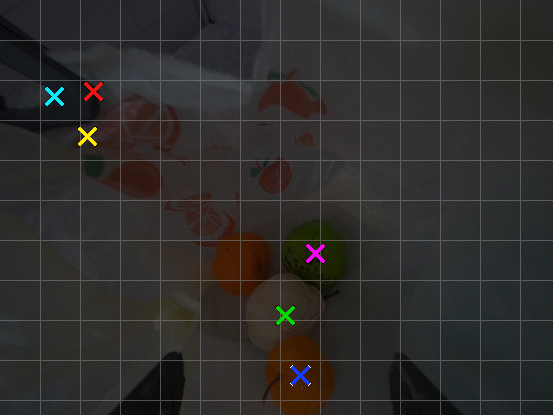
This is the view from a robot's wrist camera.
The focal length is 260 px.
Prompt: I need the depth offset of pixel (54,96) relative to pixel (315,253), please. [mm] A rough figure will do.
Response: -137 mm

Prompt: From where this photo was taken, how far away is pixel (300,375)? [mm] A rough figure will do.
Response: 205 mm

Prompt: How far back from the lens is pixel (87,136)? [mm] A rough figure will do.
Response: 131 mm

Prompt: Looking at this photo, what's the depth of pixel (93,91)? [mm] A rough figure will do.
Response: 120 mm

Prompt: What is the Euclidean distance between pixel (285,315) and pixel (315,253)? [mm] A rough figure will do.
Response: 63 mm

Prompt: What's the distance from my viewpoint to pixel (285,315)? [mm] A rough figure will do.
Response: 239 mm

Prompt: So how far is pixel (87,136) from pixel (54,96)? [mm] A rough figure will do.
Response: 19 mm

